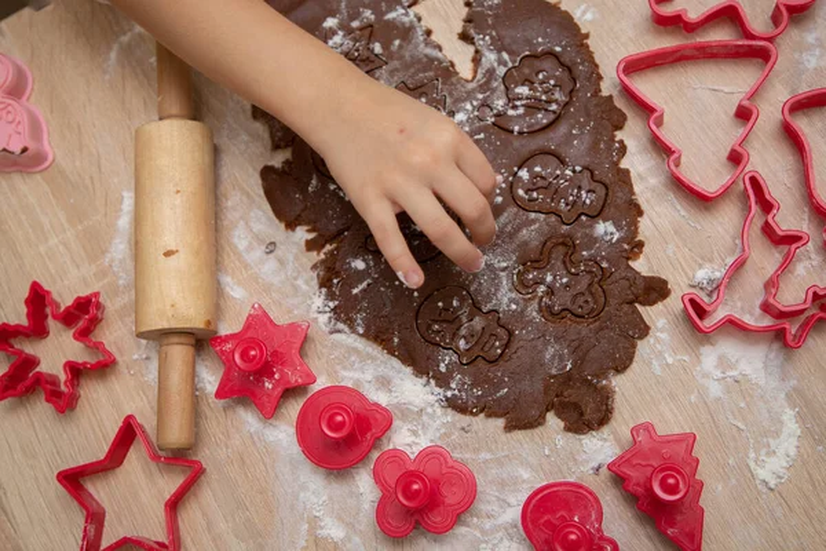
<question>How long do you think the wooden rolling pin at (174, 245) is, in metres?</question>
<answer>about 0.209 m</answer>
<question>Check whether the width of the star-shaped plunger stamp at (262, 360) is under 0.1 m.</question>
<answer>yes</answer>
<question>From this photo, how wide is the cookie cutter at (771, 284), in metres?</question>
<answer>about 0.082 m</answer>
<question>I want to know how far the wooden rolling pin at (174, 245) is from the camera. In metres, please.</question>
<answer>about 0.643 m</answer>
